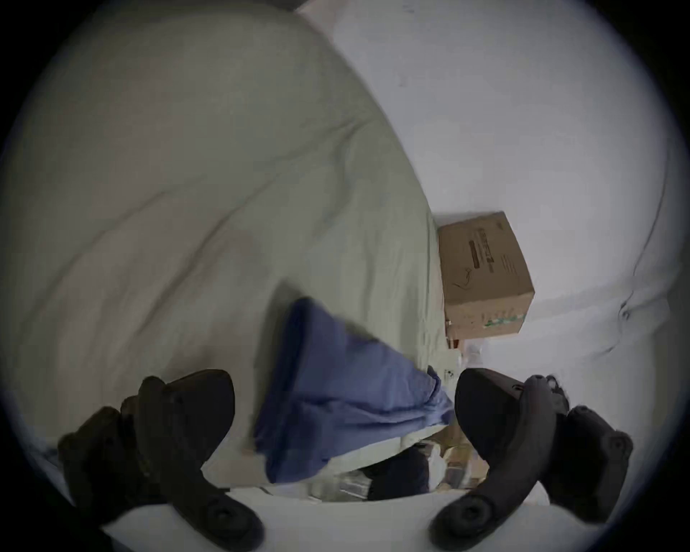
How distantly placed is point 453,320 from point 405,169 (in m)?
0.850

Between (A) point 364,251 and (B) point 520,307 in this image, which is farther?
(B) point 520,307

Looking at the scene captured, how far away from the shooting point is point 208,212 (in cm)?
11.7

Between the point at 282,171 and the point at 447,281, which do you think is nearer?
the point at 282,171

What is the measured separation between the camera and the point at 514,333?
1043 mm

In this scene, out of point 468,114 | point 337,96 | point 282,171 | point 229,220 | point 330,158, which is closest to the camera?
point 229,220

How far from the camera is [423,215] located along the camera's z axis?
864 mm

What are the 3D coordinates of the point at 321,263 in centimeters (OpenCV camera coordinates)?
(-2.5, -1.4, 21.3)

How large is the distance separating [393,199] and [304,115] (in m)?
0.307

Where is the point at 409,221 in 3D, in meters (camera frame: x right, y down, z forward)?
(0.193, -0.166, 0.581)

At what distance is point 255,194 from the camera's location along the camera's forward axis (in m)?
0.155

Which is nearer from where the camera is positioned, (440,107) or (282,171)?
(282,171)

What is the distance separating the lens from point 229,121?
132mm

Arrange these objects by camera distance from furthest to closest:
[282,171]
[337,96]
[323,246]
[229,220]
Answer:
[337,96] > [323,246] > [282,171] > [229,220]

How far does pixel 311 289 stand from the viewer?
19.5cm

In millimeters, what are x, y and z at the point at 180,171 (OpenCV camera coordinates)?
(-113, -73, 98)

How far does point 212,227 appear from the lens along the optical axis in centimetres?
11.9

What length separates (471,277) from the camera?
95.8cm

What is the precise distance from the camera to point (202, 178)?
0.370ft

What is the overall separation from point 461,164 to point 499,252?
21.07 inches

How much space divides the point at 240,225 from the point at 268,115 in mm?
148

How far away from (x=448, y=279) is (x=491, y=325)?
42.1cm

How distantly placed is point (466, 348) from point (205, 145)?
1.795m
